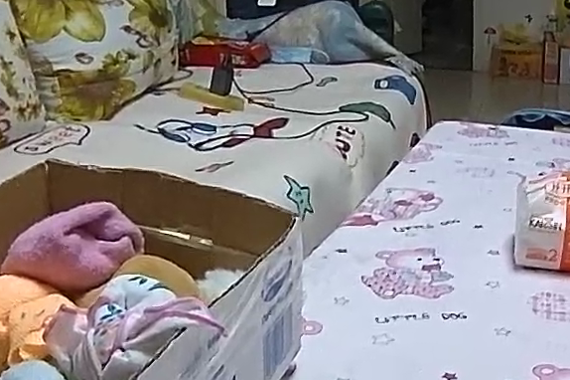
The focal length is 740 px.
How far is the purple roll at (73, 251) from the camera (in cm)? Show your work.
Real size ≈ 6.8 cm
Edges: (21, 277), (132, 222)
Size in the image = √((132 - 21)² + (277 - 222)²) = 124 px
Distance from the camera = focal length · real size / size in the image = 740 · 6.8 / 124 = 40.6 cm
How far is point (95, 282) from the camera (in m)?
0.38
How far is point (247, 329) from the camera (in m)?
0.36
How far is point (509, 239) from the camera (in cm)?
63.8
